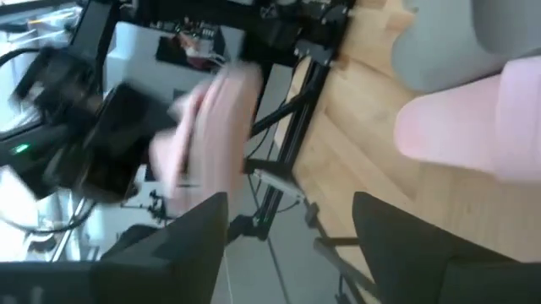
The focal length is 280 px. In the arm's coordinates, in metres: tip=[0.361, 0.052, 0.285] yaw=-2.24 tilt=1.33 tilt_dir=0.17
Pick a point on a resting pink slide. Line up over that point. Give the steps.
Resting pink slide: pixel (473, 118)
Where the gripper would land: right of the picture
Error right in the picture ≈ -0.055 m
Error up in the picture ≈ 0.097 m
Picture right, in the arm's axes = (cos(yaw), sin(yaw)) = (cos(-2.24), sin(-2.24)) = (-0.620, -0.784)
Picture up, in the arm's axes = (-sin(yaw), cos(yaw)) = (0.784, -0.620)
Move = error right × picture right + error up × picture up = -0.055 × (-0.620, -0.784) + 0.097 × (0.784, -0.620) = (0.110, -0.017) m
Target = tip + move = (0.361, 0.052) + (0.110, -0.017) = (0.471, 0.035) m
Length of the move = √(0.110² + (-0.017)²) = 0.111 m
Already lined up (within 0.02 m)? 0.111 ≥ 0.02, so no
